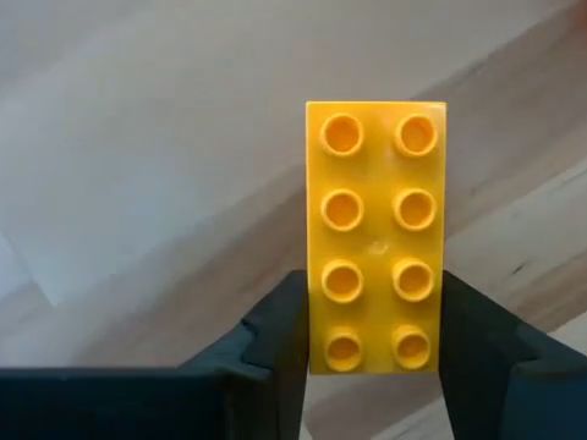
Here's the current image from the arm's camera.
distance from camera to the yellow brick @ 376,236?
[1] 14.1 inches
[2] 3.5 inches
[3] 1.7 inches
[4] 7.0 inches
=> 2
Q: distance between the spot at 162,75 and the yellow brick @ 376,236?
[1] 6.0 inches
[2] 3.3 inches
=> 2
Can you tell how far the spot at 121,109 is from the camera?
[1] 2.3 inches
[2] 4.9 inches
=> 2
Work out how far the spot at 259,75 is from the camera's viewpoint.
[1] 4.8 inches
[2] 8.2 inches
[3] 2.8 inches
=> 1
